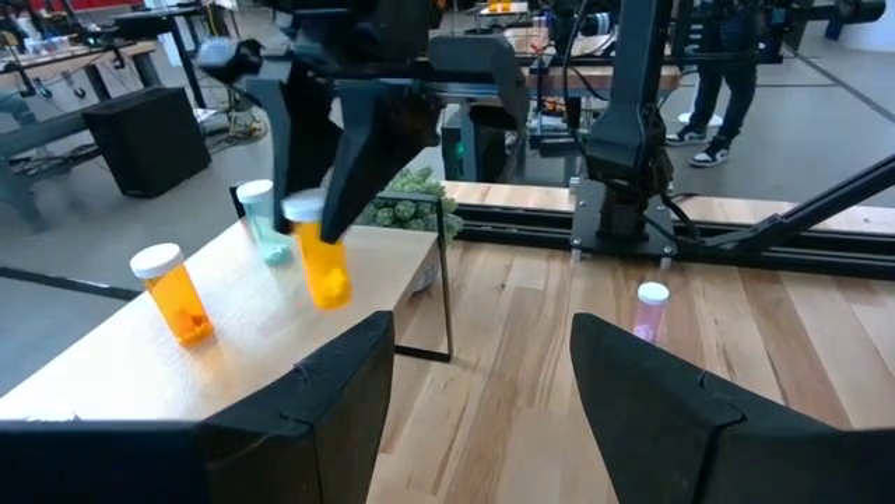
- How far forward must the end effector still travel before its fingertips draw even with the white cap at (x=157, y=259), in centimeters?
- about 14.8 cm
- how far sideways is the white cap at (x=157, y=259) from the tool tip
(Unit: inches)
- left: 7.1 in
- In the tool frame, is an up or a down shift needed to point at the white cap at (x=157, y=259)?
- down
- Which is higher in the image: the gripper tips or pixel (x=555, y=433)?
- the gripper tips
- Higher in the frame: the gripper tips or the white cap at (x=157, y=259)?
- the white cap at (x=157, y=259)
